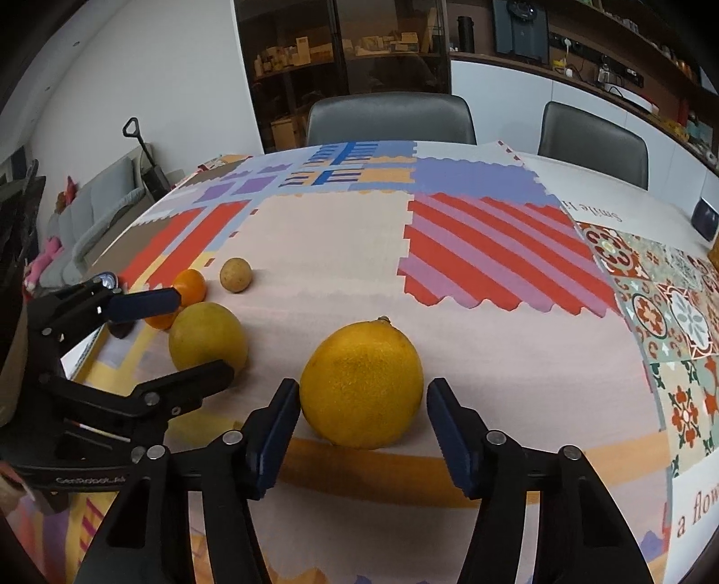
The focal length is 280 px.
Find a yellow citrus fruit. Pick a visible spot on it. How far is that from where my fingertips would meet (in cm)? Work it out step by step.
Where the fingertips would meet: pixel (366, 386), depth ≈ 12.9 cm
Yellow citrus fruit: pixel (363, 382), depth ≈ 9.6 cm
Forward = object depth − fingertip depth = 9.6 − 12.9 = -3.3 cm
Right of the fingertips ≈ -0.1 cm
Down from the fingertips ≈ -1.1 cm
Distance = √(forward² + right² + down²) = √((-3.3)² + (-0.1)² + (-1.1)²) = 3.5 cm
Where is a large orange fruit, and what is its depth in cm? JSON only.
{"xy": [191, 285], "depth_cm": 19.1}
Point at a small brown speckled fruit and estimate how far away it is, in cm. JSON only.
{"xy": [236, 274], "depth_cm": 19.7}
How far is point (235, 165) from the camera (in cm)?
52.4
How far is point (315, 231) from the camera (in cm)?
26.1
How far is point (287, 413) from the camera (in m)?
0.10
